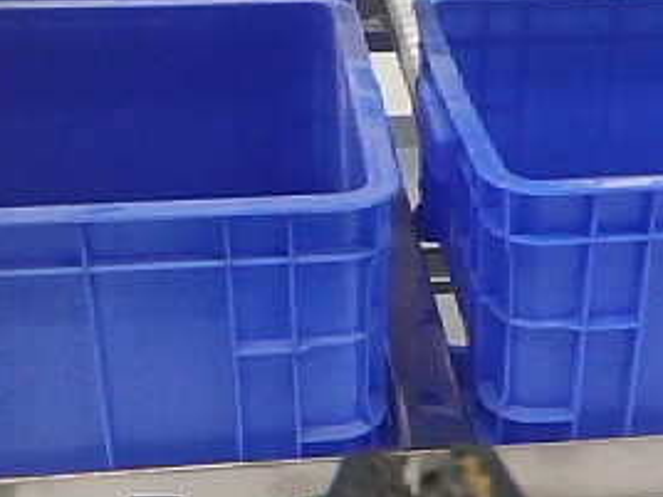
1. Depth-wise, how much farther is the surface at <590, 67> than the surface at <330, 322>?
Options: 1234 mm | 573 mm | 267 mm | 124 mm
267 mm
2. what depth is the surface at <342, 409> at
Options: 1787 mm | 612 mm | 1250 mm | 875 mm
612 mm
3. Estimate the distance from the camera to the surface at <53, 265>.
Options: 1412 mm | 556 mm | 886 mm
556 mm
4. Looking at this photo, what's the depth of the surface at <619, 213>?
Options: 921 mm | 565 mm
565 mm
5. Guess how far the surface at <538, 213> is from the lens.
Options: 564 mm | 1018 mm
564 mm
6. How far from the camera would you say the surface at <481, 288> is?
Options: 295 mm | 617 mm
617 mm
